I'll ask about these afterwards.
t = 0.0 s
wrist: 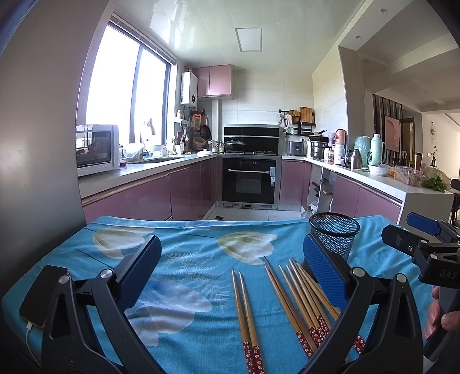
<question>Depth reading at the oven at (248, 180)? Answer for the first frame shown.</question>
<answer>2.52 m.</answer>
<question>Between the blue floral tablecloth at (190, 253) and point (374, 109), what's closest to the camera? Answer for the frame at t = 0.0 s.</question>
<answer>The blue floral tablecloth at (190, 253).</answer>
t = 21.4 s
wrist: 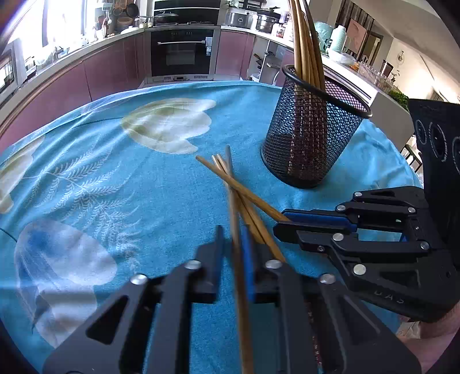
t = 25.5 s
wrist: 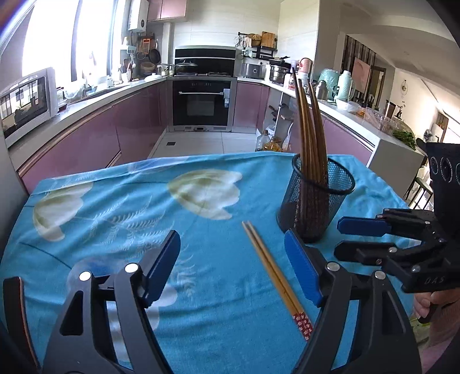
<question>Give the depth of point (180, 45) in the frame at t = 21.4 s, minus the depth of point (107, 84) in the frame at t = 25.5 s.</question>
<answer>0.26 m.</answer>
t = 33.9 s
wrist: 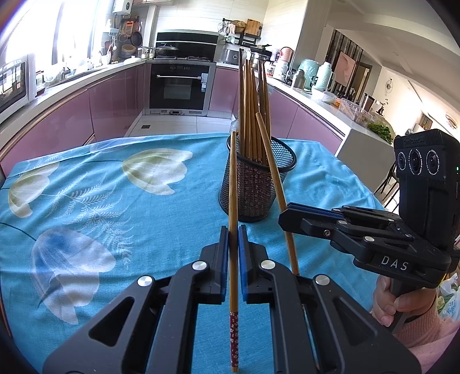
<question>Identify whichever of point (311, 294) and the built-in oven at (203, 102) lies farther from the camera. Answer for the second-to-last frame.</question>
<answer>The built-in oven at (203, 102).</answer>
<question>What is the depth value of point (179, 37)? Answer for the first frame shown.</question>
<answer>1.53 m.</answer>
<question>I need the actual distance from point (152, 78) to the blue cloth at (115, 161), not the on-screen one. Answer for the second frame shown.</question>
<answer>2.34 m.</answer>
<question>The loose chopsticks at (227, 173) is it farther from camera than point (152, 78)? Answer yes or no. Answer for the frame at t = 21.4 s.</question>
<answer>No.</answer>
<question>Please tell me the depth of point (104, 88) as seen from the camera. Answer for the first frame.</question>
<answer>1.07 m.</answer>
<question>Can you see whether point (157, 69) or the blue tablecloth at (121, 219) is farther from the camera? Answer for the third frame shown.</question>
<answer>Point (157, 69).</answer>
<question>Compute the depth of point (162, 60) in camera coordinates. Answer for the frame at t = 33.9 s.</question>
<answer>1.67 m.</answer>
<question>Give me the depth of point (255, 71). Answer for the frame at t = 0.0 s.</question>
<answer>2.62 m.</answer>
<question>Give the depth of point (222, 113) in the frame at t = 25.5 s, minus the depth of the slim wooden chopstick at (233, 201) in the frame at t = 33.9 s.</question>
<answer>2.14 m.</answer>
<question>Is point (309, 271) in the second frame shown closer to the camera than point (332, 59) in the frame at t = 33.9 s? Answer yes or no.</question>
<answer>Yes.</answer>
